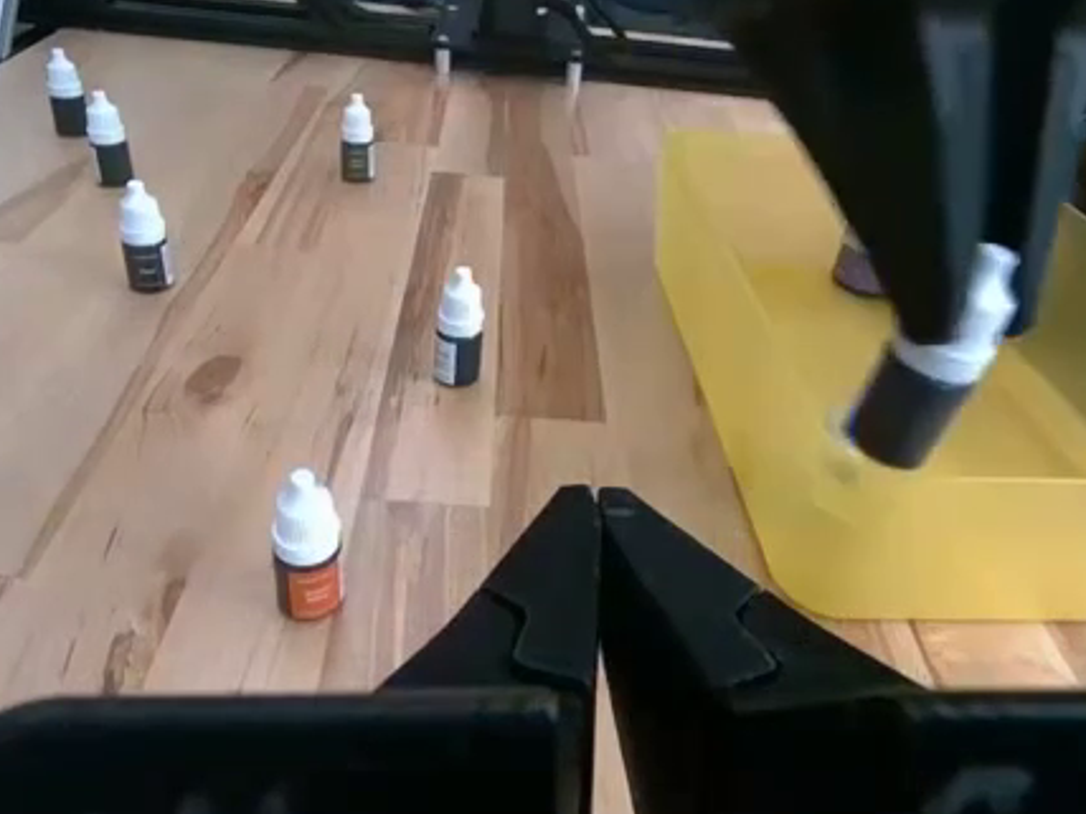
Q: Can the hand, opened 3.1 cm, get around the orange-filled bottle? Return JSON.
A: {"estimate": true}
